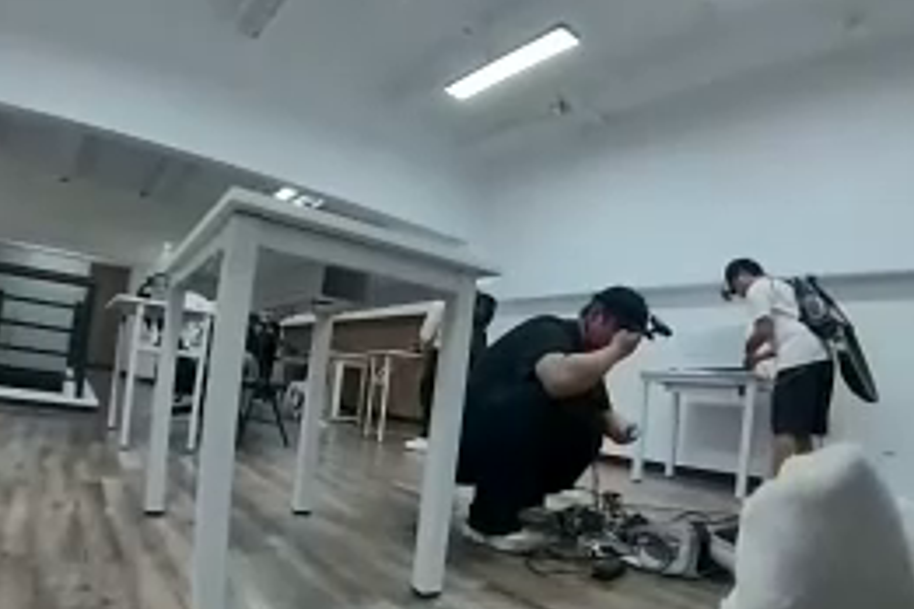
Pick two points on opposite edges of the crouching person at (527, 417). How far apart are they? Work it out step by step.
Real size ~ 81.8 cm
Edge pixels: (468, 485), (637, 294)
Size in the image = sqrt((637 - 468)**2 + (485 - 294)**2) = 255 px
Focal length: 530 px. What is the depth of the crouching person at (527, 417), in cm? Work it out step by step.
Distance from the camera = focal length * real size / size in the image = 530 * 81.8 / 255 = 170.0 cm
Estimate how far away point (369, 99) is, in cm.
486.0
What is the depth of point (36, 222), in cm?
443.7
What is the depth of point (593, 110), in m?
4.32
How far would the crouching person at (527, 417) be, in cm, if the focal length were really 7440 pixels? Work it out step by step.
Distance from the camera = focal length * real size / size in the image = 7440 * 81.8 / 255 = 2386.6 cm
